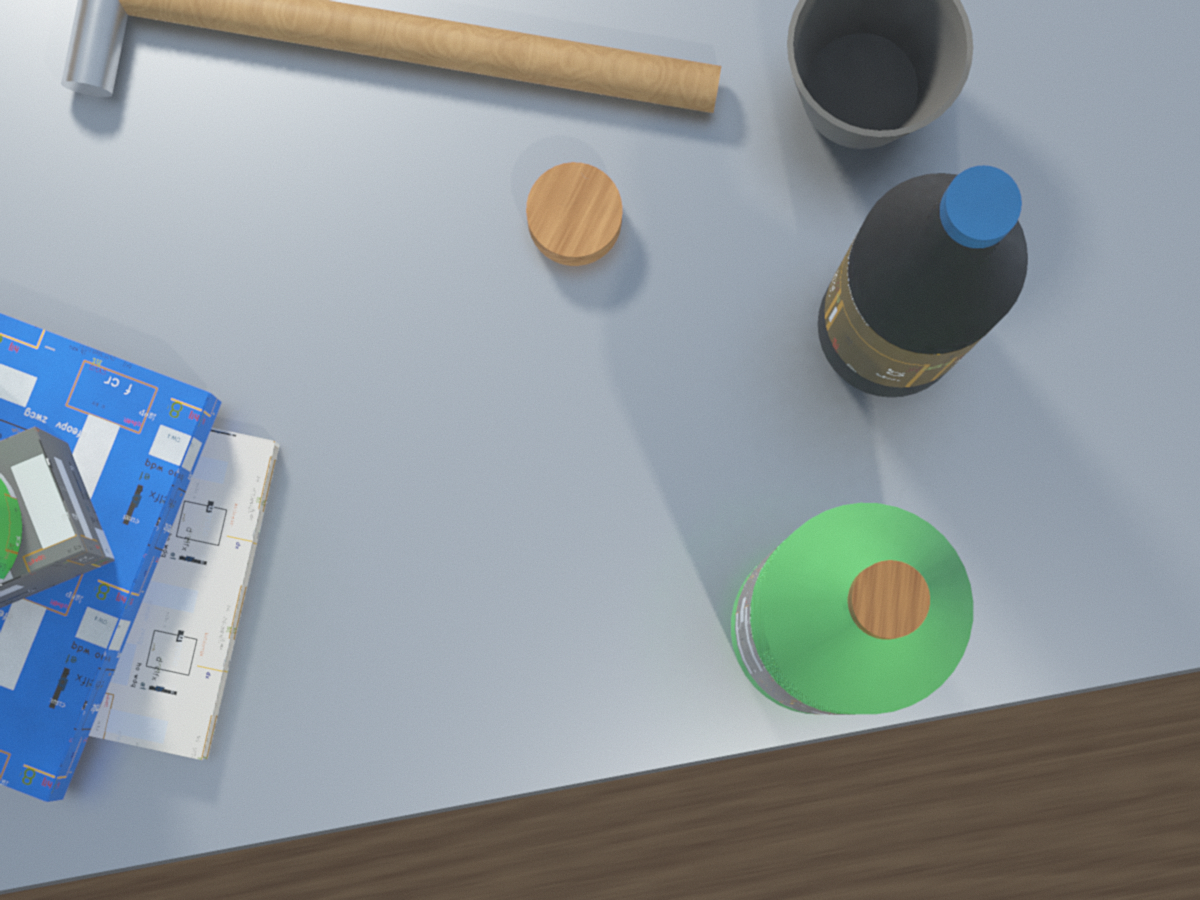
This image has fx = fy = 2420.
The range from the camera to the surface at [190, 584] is 4.0 ft.
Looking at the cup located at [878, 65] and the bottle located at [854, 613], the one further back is the cup.
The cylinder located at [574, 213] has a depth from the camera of 4.0 ft.
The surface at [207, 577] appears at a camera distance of 4.0 ft.
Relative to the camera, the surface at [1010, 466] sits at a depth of 4.1 ft.
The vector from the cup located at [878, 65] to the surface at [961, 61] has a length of 0.3 ft.
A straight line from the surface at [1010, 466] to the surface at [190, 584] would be 1.4 ft long.
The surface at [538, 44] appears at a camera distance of 4.1 ft.
